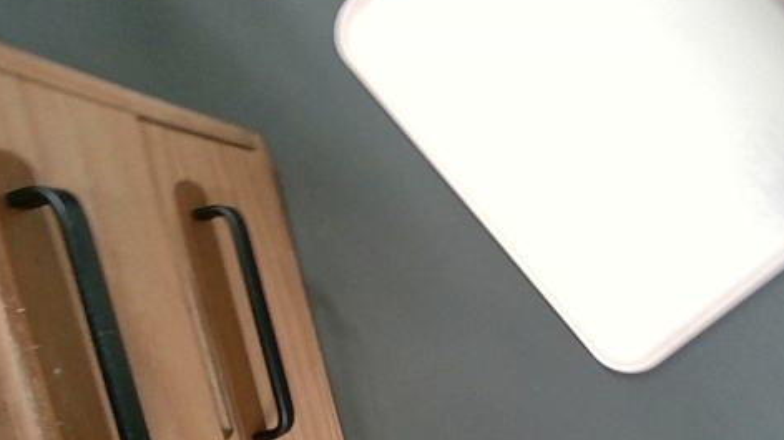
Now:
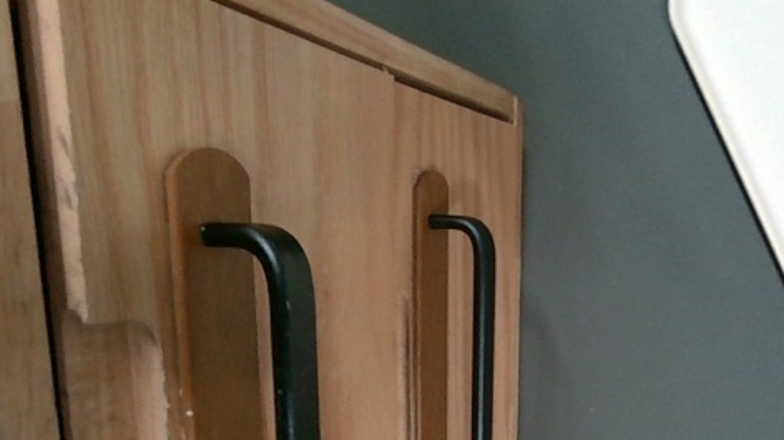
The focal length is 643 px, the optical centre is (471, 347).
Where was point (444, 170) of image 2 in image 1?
[199, 181]
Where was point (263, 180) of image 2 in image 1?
[45, 175]
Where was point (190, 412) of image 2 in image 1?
[21, 309]
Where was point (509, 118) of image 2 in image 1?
[252, 148]
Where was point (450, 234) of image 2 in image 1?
[215, 225]
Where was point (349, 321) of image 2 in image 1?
[138, 275]
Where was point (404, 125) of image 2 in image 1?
[154, 148]
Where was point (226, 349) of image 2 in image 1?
[40, 274]
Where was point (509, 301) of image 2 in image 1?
[291, 282]
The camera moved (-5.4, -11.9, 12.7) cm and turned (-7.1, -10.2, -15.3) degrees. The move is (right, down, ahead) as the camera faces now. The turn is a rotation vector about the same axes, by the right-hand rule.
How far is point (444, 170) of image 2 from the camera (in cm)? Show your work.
Same point in image 1: (199, 181)
Lens distortion: small
With the camera's turn undone = (199, 181) rotated by (7.1, 10.2, 15.3) degrees = (378, 53)
Disparity in y = 53 − 170 = -117 px
Pixels from centre = 53 − 347 = -294 px
Depth = (focal length × move down − pixels from centre × move ahead) / disparity = (643 × (-11.9) − (-294) × 12.7) / (-117) = (-7651.7 − (-3733.8)) / (-117) = -3917.9 / (-117) = 33.5 cm
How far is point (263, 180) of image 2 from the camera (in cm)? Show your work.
Same point in image 1: (45, 175)
Lens distortion: small
With the camera's turn undone = (45, 175) rotated by (7.1, 10.2, 15.3) degrees = (242, 17)
Disparity in y = 17 − 180 = -163 px
Pixels from centre = 17 − 347 = -330 px
Depth = (focal length × move down − pixels from centre × move ahead) / disparity = (643 × (-11.9) − (-330) × 12.7) / (-163) = (-7651.7 − (-4191)) / (-163) = -3460.7 / (-163) = 21.2 cm
